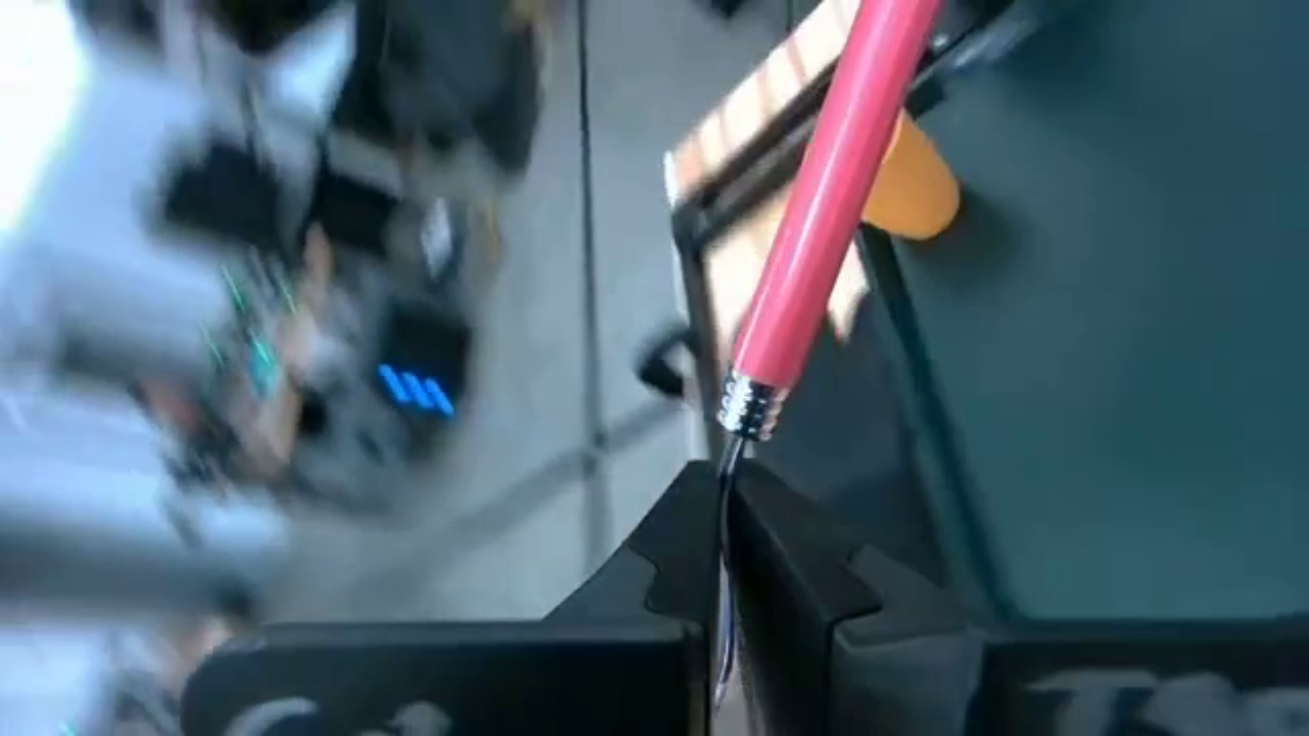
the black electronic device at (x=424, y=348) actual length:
66.5 cm
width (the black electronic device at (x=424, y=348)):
47.0 cm
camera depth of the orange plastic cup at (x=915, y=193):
46.3 cm
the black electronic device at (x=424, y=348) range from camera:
356.2 cm
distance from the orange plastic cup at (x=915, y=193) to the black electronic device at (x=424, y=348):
342.2 cm
